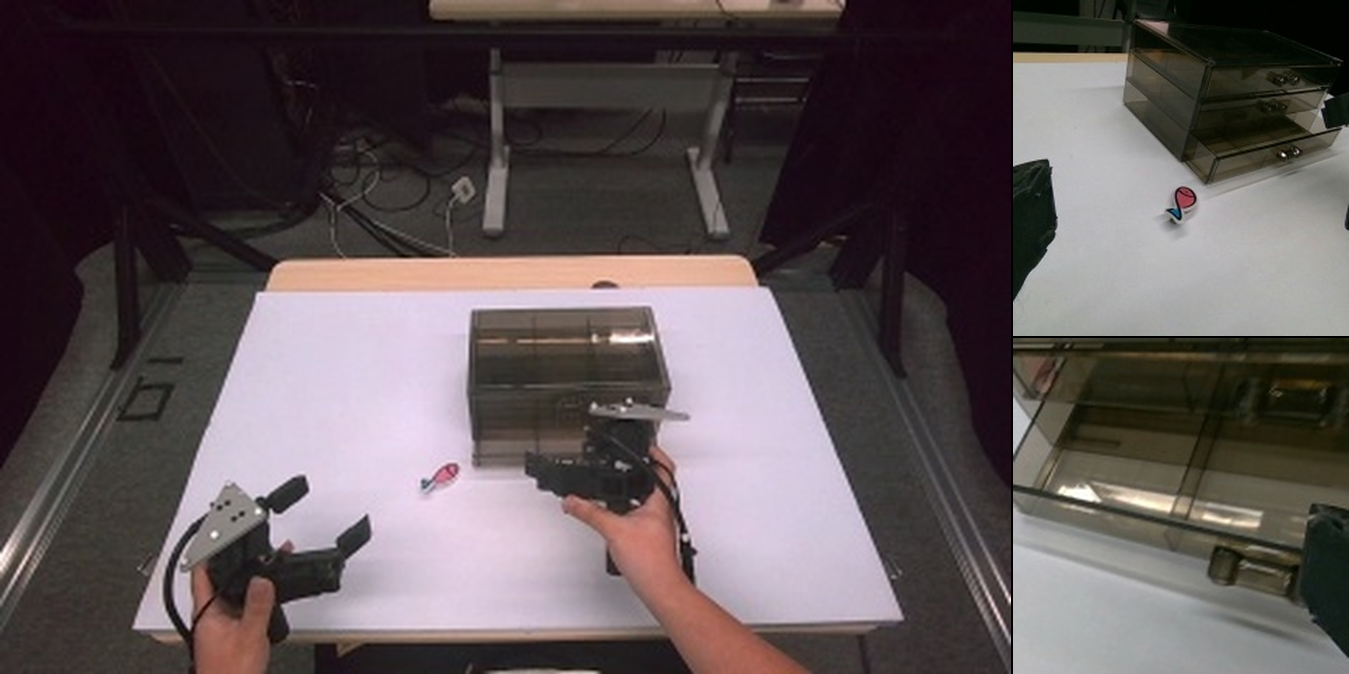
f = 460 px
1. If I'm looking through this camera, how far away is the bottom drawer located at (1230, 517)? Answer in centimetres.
18.7
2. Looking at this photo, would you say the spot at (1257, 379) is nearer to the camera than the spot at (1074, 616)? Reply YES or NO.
YES
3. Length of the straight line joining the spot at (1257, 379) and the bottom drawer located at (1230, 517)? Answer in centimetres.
6.1
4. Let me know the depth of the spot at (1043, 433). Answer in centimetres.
20.1
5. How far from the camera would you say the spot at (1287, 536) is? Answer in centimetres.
17.9
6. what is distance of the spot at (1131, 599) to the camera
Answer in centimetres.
17.9
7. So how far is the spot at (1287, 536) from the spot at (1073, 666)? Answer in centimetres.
9.4
